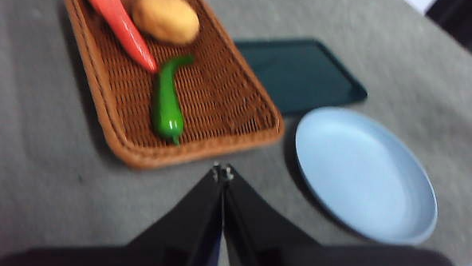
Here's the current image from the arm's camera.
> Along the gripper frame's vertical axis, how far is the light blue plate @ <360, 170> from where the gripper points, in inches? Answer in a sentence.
In gripper coordinates, the vertical correction needed to align with the light blue plate @ <360, 170> is 7 in down.
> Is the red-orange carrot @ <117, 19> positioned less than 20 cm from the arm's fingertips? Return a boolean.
false
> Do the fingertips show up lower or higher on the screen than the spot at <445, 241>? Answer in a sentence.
In the 2D image, the fingertips appear higher than the spot at <445, 241>.
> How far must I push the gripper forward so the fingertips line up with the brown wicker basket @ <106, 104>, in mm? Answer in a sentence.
The axial distance from the jaws to the brown wicker basket @ <106, 104> is 201 mm.
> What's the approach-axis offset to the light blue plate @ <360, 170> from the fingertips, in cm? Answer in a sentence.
Moving straight along its axis, the tool tip reaches the level of the light blue plate @ <360, 170> after 31 cm.
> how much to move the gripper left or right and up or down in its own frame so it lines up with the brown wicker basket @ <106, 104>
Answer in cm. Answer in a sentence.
In the gripper's frame, pointing the fingers straight at the brown wicker basket @ <106, 104> calls for a shift of 11 cm left and 5 cm down.
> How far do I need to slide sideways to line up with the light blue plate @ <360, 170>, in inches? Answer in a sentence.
Seen from the wrist camera, the light blue plate @ <360, 170> is offset from the fingertips by 7 in right.
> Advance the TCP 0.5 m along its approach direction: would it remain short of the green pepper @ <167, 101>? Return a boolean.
false
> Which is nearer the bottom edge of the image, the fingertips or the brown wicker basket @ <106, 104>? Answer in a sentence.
The fingertips are nearer the bottom of the image than the brown wicker basket @ <106, 104>.
